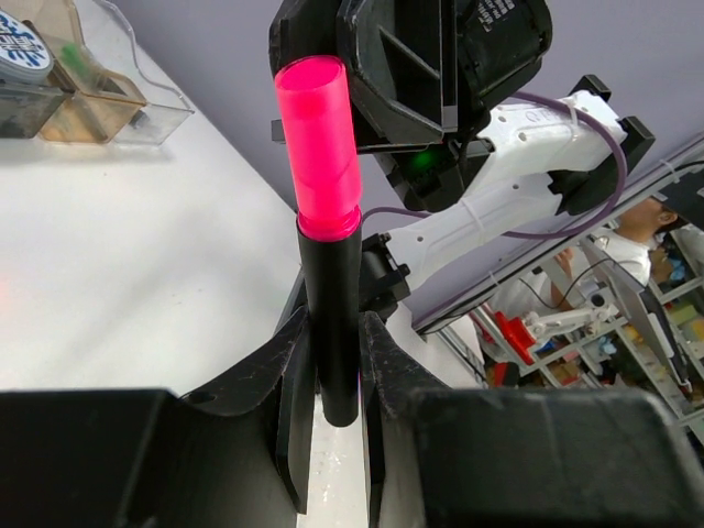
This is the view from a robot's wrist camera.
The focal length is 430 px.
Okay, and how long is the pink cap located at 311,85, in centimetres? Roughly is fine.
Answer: 4
